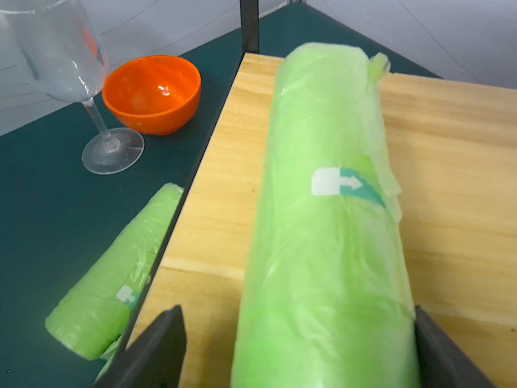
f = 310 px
**Q: fingertip offset to the lime green roll at pixel (324,228) in gripper frame in cm? Digits only. Positive means right and down and forward.**
[+1.0, -3.2, +0.5]

